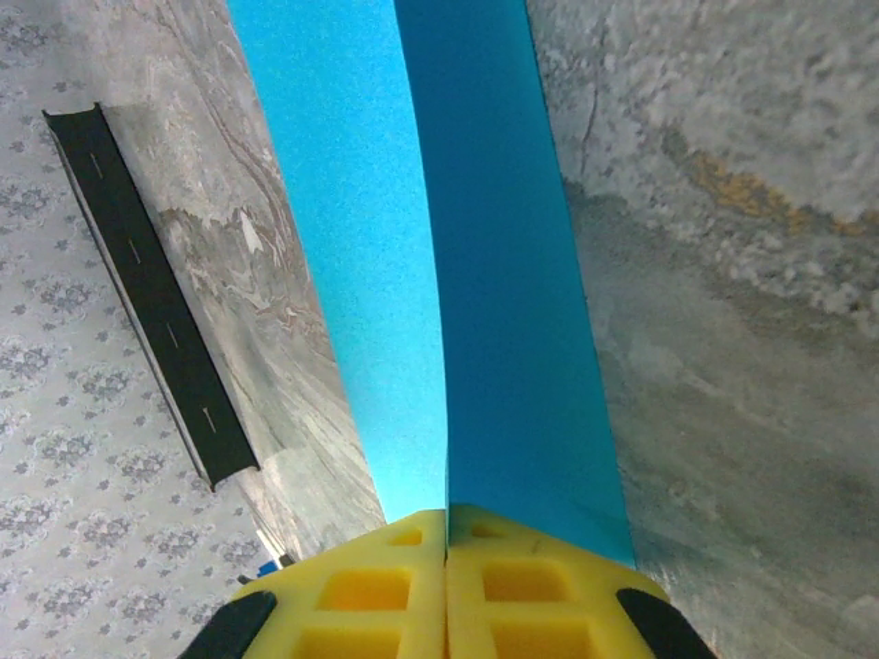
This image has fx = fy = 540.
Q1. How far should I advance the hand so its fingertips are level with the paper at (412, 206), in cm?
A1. 2.1 cm

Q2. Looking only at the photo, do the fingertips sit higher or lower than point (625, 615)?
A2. higher

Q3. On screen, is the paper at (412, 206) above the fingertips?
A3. yes

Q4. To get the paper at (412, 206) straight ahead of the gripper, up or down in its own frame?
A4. up

